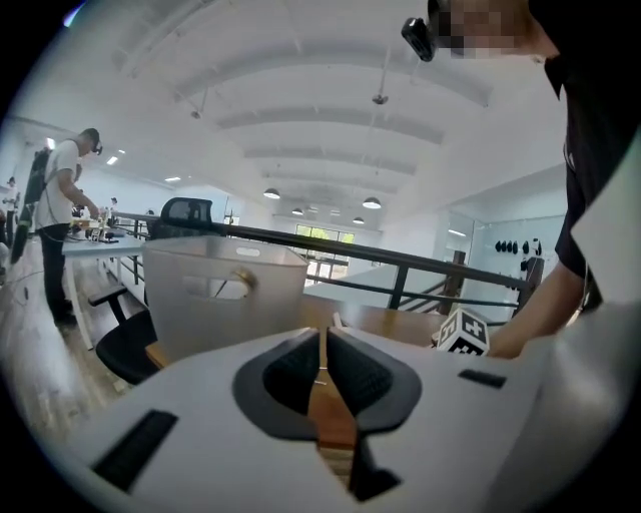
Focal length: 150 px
With pixel (295, 291) as zero, what's the depth of pixel (292, 153) (cm)? Reply in plain English.
Roughly 382 cm.
Tell me how far into the scene pixel (317, 133) sits, measured from the camera. I need it in cm. Reply in plain English.
I'd estimate 314 cm.
How far away does pixel (303, 133) sit from the point where this was shot (cm)? Reply in plain English.
I'd estimate 320 cm.
Let me check the distance from pixel (427, 154) to pixel (317, 133). I need it in cm. Reply in plain English.
My estimate is 275 cm.
depth of pixel (427, 154)
I need it in cm. Reply in plain English.
Roughly 288 cm from the viewpoint.
Depth check: is pixel (374, 123) in front of pixel (256, 297) from the camera's point of view? True or false?
False.
Distance of pixel (292, 153) relative to pixel (295, 291) (cm)? Reply in plain English.
roughly 498 cm
How far are pixel (374, 123) and pixel (256, 297) from each other (cm)? Reply in plain English.
Roughly 386 cm in a straight line.
